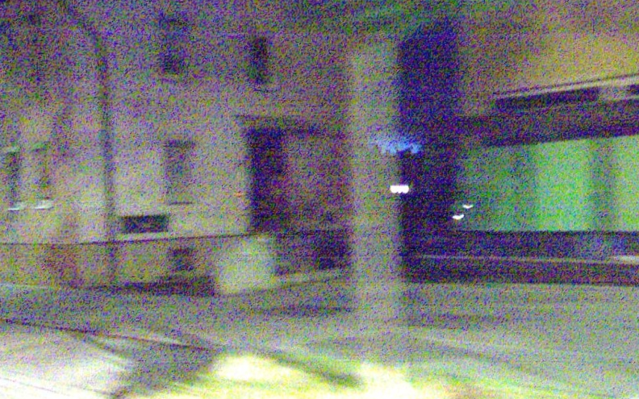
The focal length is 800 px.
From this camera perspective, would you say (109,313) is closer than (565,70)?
No

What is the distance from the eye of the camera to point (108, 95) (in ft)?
64.2

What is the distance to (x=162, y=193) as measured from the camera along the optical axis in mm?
20398

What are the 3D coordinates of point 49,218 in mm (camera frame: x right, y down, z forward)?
(-6192, 443, 20142)

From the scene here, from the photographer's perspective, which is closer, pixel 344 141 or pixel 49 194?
pixel 49 194

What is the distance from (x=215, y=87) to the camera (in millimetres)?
21469

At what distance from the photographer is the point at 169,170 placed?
2058 centimetres

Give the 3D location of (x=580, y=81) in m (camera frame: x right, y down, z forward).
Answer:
(4.32, -1.91, 12.92)

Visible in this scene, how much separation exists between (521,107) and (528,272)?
3.93m

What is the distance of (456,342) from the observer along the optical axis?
8580 millimetres

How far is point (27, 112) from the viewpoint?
20.9 metres

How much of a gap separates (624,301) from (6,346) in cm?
840

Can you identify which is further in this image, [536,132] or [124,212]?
[124,212]

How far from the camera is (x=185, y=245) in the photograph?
814 inches

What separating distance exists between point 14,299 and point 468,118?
1063 centimetres

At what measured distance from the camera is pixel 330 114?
2393cm

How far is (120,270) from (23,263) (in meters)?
3.05

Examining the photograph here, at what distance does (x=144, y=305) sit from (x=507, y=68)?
7805 mm

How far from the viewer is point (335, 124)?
78.8ft

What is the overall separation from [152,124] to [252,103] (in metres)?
3.02

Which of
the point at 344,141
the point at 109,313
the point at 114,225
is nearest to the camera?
the point at 109,313

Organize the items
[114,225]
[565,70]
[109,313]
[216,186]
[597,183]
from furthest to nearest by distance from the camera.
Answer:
[216,186] > [114,225] > [109,313] > [565,70] > [597,183]

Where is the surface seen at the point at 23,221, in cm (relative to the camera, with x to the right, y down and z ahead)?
(-714, 55, 2126)
